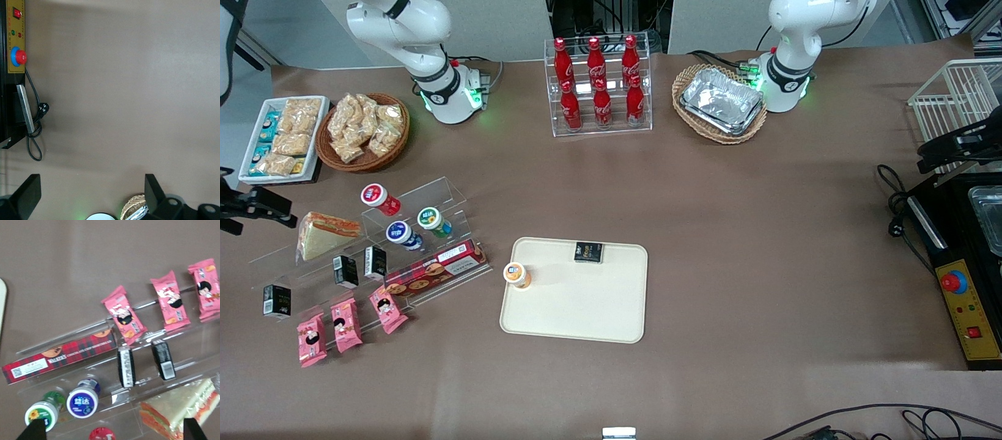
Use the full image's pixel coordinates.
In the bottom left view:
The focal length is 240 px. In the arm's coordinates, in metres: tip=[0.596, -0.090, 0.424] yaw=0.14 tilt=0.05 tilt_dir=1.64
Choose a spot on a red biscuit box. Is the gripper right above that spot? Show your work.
Red biscuit box: at (59, 358)
Going straight down, the gripper lands at: (126, 356)
Offset right in the picture ≈ -0.136 m
Offset up in the picture ≈ -0.006 m
Picture right, in the arm's axes = (cos(yaw), sin(yaw)) = (cos(0.14), sin(0.14)) = (0.990, 0.140)
Picture up, in the arm's axes = (-sin(yaw), cos(yaw)) = (-0.140, 0.990)
Move = offset right × picture right + offset up × picture up = -0.136 × (0.990, 0.140) + (-0.006) × (-0.140, 0.990) = (-0.134, -0.025) m
Goal = tip + move = (0.596, -0.090) + (-0.134, -0.025) = (0.462, -0.115) m
Distance to move = √((-0.134)² + (-0.025)²) = 0.136 m
Lined up (within 0.02 m)? 0.136 ≥ 0.02, so no
